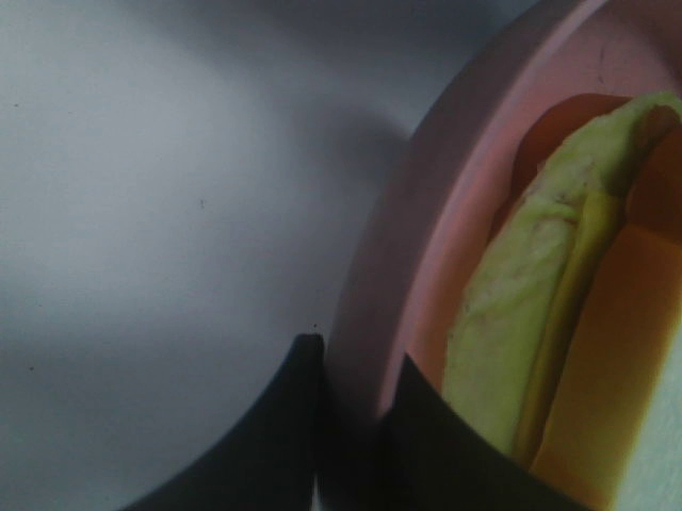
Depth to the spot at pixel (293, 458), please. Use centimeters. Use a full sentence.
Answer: Seen from the camera, the spot at pixel (293, 458) lies at a depth of 7.1 cm.
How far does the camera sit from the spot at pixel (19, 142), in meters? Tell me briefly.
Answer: The depth of the spot at pixel (19, 142) is 0.171 m.
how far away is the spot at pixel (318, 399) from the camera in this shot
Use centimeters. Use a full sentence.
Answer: The distance between the lens and the spot at pixel (318, 399) is 9.2 cm.
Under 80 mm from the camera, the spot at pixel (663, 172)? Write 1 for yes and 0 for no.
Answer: 0
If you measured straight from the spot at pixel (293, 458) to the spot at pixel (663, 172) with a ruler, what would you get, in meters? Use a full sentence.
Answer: The vector from the spot at pixel (293, 458) to the spot at pixel (663, 172) has a length of 0.098 m.
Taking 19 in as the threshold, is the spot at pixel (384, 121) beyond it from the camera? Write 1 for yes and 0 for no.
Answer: 0
